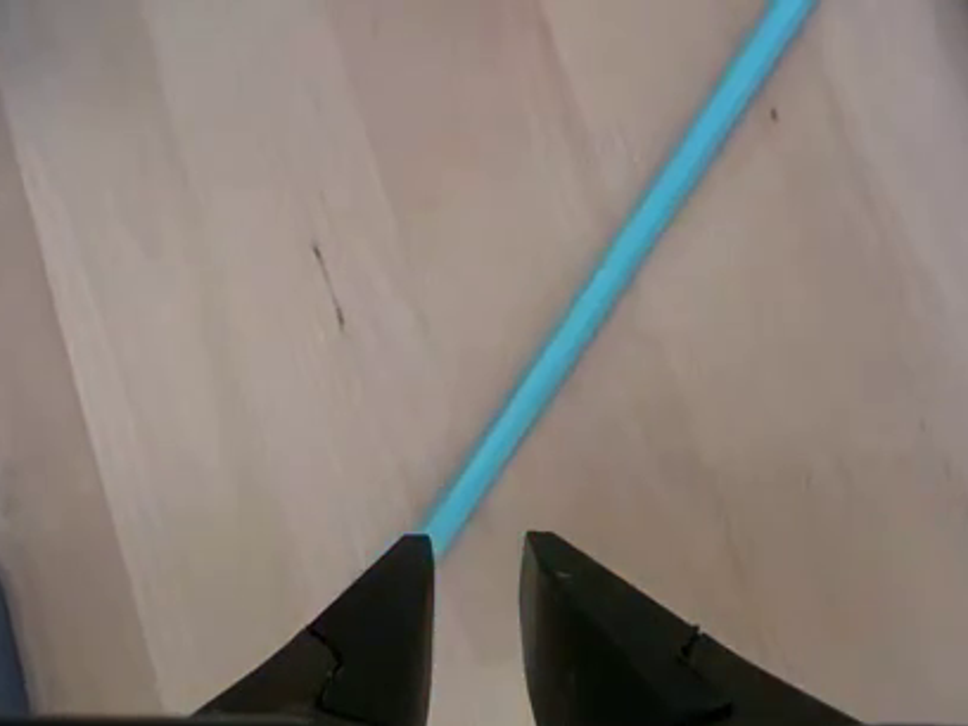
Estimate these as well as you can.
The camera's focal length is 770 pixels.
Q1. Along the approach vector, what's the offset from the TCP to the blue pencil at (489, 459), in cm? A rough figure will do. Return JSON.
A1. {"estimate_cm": 6}

